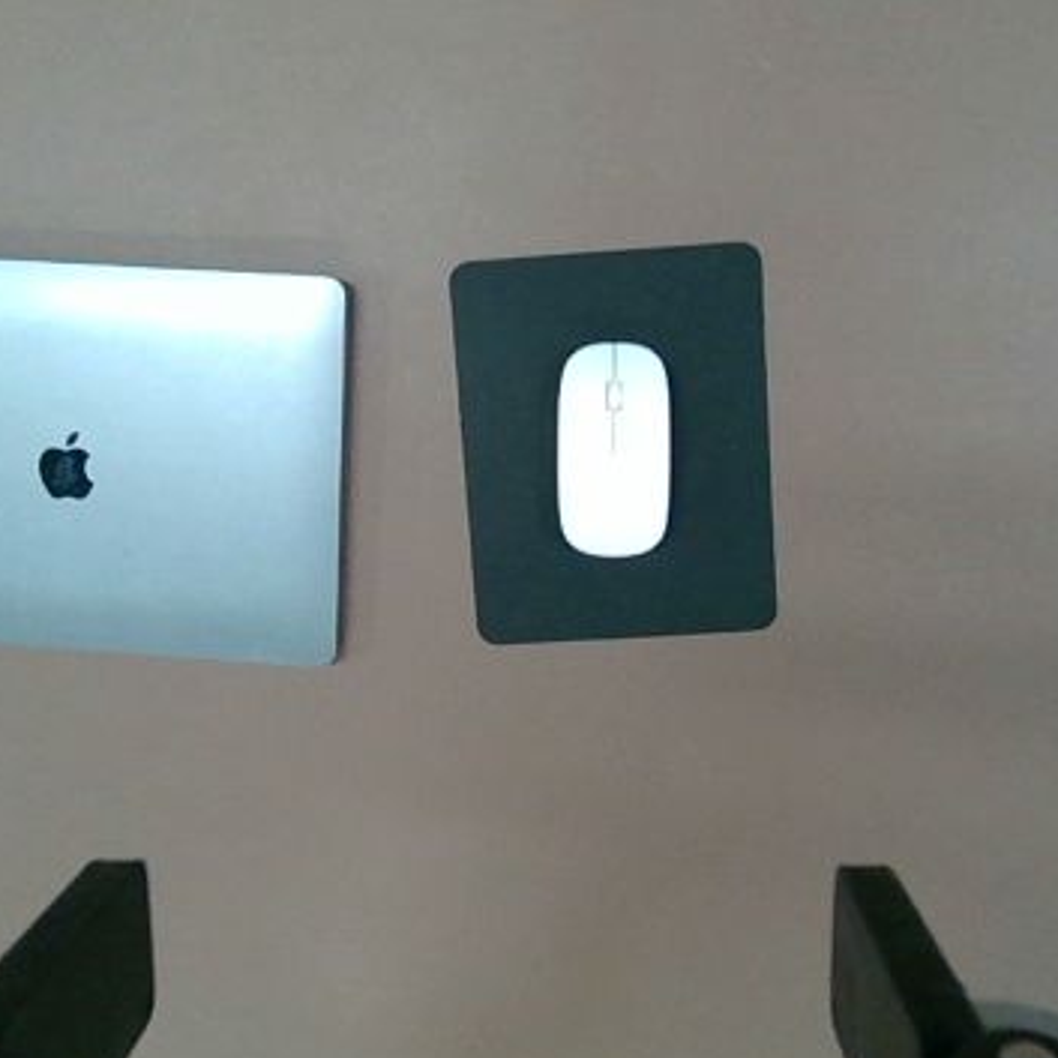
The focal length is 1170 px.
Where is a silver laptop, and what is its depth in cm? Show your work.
Location: (58, 457)
Endpoints: (52, 645), (72, 265)
Apparent size = sqrt((72 - 52)^2 + (645 - 265)^2) = 381 px
True size ≈ 21.0 cm
Distance = focal length * true size / apparent size = 1170 * 21.0 / 381 = 64.5 cm
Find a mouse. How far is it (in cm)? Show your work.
Location: (609, 421)
Endpoints: (614, 343), (614, 555)
Apparent size = 555 - 343 = 212 px
True size ≈ 11.2 cm
Distance = focal length * true size / apparent size = 1170 * 11.2 / 212 = 61.8 cm
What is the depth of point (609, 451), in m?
0.607
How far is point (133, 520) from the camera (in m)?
0.632
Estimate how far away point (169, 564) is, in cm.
63.6
